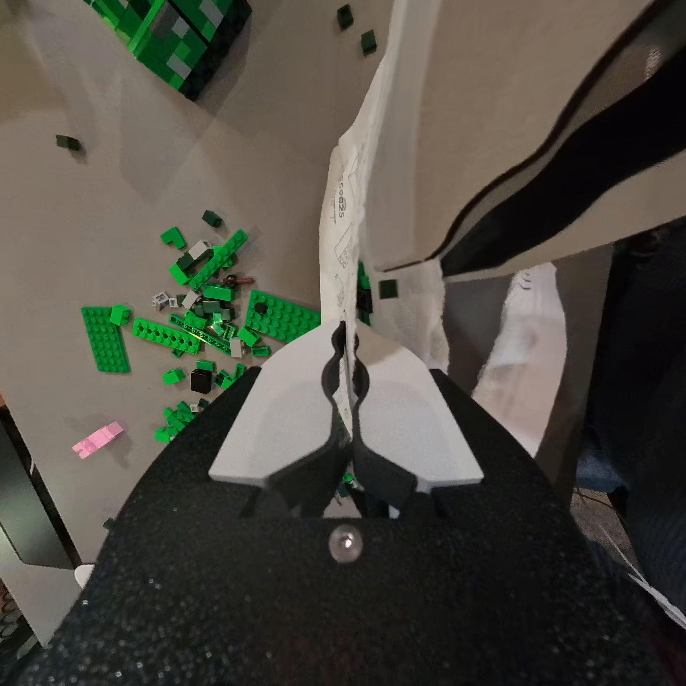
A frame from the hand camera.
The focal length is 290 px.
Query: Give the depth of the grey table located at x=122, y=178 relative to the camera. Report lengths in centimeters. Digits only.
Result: 22.7
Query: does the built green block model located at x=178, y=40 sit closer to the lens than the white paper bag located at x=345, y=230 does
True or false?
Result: false
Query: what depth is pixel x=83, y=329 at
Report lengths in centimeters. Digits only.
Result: 27.8
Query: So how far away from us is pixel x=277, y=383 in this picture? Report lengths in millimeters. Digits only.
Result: 89
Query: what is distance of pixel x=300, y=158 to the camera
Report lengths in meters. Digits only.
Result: 0.203
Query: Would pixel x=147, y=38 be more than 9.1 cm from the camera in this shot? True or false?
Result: true
